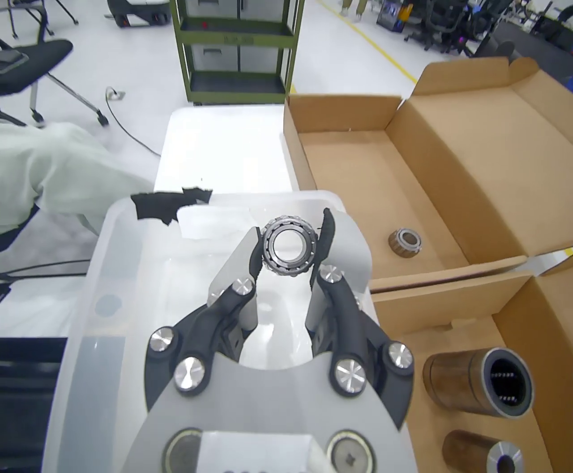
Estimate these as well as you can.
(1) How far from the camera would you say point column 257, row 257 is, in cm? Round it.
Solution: 11cm
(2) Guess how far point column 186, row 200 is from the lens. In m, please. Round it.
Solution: 0.18m
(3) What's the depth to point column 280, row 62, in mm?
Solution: 1352mm
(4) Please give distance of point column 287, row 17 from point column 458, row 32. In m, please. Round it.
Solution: 3.22m
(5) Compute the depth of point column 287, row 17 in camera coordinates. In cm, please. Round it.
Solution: 115cm
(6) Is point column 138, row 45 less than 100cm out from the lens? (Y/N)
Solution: N
